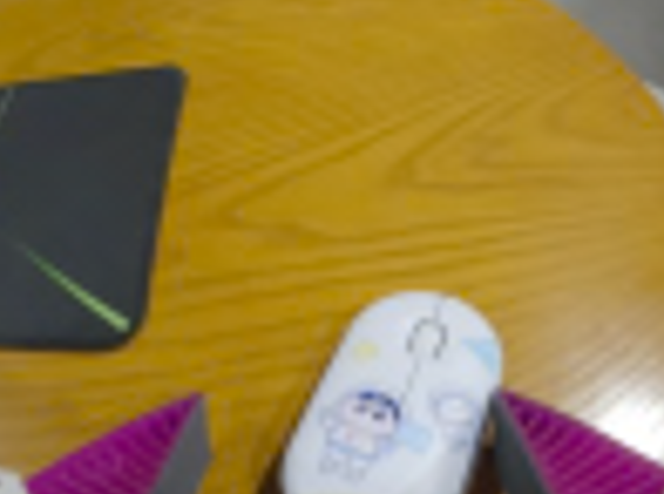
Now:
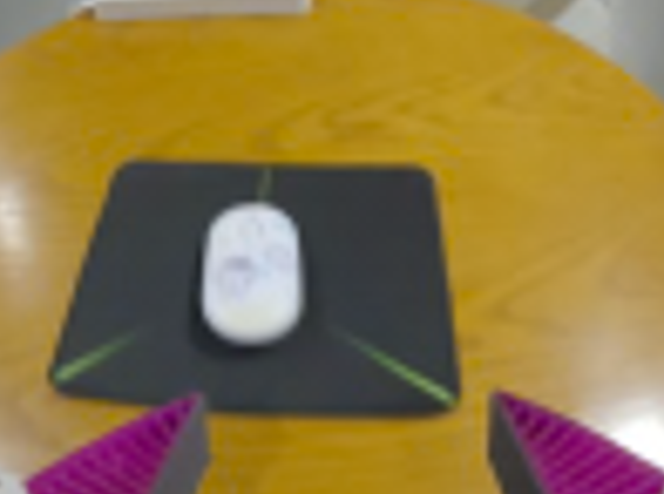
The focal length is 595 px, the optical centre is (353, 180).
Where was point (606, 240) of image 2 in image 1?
[408, 125]
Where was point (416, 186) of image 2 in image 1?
[163, 85]
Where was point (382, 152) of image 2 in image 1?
[141, 58]
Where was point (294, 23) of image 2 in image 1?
out of view
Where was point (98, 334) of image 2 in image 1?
out of view
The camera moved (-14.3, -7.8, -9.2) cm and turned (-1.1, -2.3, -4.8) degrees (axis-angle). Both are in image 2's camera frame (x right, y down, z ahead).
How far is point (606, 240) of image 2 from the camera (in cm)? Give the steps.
Same point in image 1: (408, 125)
Lens distortion: too large to triangulate
Depth by eye ~ 41.5 cm
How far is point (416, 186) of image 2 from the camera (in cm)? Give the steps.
Same point in image 1: (163, 85)
Lens distortion: too large to triangulate
Depth by eye ~ 44.1 cm
